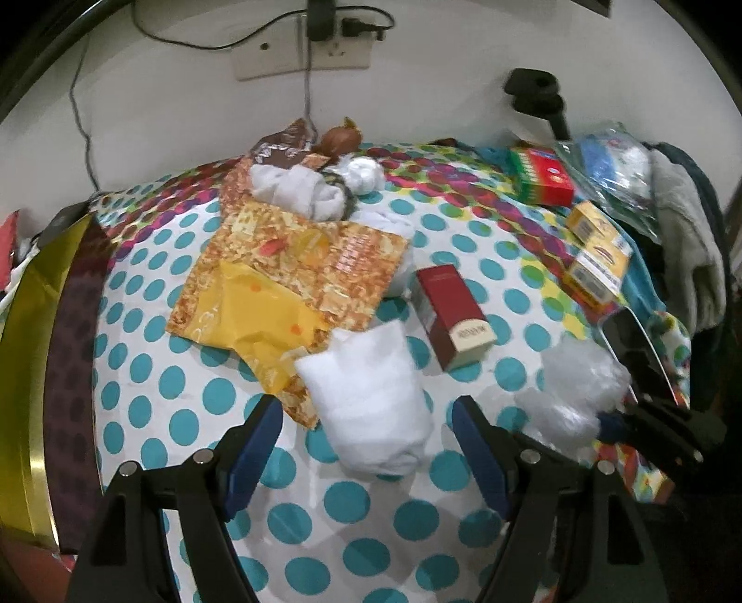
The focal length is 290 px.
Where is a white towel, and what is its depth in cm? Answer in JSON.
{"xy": [382, 221], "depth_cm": 18.2}
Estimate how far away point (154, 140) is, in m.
0.27
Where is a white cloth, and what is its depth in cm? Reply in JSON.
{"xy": [364, 388], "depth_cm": 10.3}
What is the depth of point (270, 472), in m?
0.14
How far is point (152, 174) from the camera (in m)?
0.31
